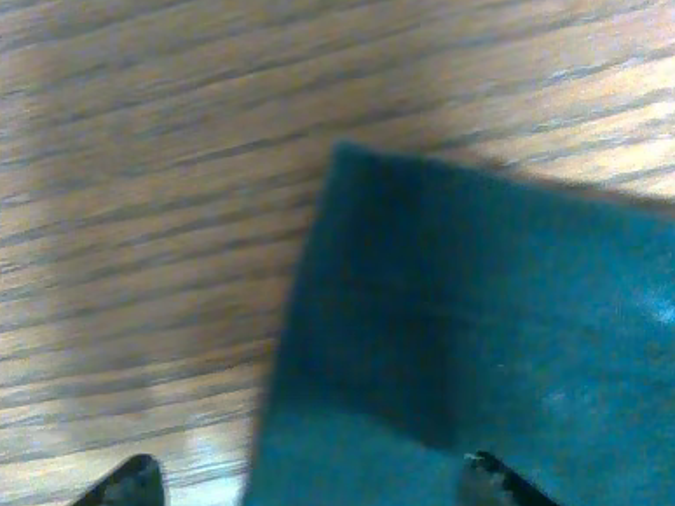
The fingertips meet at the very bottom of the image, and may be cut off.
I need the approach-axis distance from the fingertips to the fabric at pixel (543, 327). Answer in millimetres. About 16 millimetres, forward only.
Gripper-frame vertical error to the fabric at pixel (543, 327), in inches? You'd move 0.8 inches up.
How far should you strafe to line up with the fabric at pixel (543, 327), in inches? I'd say 1.6 inches to the right.
